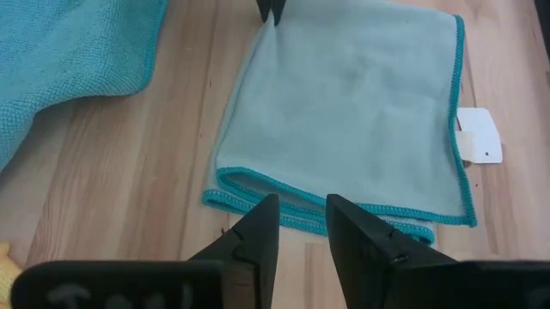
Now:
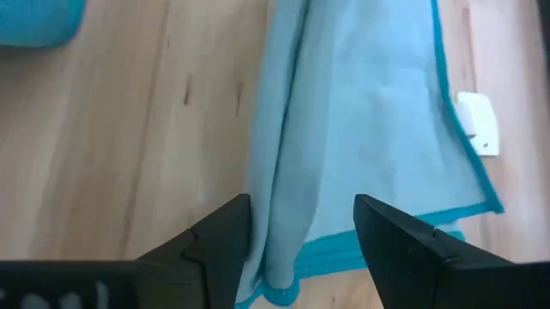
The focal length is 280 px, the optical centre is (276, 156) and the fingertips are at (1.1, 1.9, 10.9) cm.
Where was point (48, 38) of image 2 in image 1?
[132, 88]
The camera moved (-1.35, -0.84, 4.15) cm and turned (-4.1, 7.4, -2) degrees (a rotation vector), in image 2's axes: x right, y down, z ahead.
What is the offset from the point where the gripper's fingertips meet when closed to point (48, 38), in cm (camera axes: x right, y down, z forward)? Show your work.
In image 1: (132, 88)
Lens distortion: small
Corrected for the turn = (132, 88) rotated by (4.1, -7.4, 2) degrees = (82, 54)
Disparity in x = 82 - 48 = 34 px
Pixels from centre = 82 - 276 = -194 px
Depth = (focal length * move right - pixels from centre * move ahead) / disparity = (280 * (-1.35) - (-194) * 4.15) / 34 = (-378 - (-805.1)) / 34 = 427.1 / 34 = 12.6 cm
Right of the camera ~ -10.4 cm
Down from the camera ~ -5.4 cm
Offset = (right, down, depth) - fingertips = (-10.4, -5.4, 12.6) - (1.1, 1.9, 10.9) = (-11.5, -7.3, 1.7) cm
If I closed now, would that point be between the fingertips? no
